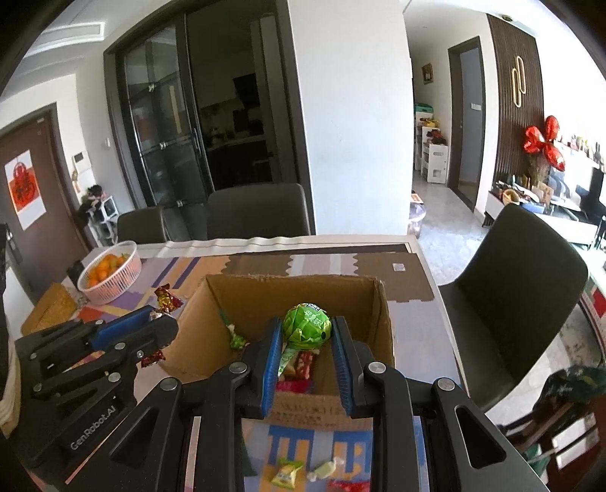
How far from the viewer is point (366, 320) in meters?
0.300

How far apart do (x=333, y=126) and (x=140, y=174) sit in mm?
1589

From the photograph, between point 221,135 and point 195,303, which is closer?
point 195,303

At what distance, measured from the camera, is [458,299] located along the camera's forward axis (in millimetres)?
655

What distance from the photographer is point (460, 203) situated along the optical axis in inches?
95.10

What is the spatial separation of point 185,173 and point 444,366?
184.8cm

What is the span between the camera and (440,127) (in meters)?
2.679

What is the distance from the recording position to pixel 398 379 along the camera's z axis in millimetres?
68

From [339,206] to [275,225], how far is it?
0.717 meters

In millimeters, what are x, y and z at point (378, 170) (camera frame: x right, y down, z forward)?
(404, -504, 1197)

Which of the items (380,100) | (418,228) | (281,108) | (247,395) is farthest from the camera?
(418,228)

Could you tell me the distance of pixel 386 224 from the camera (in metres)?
1.391

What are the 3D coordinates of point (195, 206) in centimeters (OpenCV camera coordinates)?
(-88.6, -43.5, 167.2)

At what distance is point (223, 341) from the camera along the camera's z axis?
331 mm

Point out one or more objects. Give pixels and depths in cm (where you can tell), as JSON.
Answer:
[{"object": "green lollipop", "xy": [307, 327], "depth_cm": 10.7}, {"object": "cardboard box", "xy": [383, 322]}]

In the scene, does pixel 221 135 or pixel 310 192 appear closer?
pixel 310 192

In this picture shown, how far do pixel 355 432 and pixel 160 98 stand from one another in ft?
6.572

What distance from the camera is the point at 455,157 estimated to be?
8.434 ft
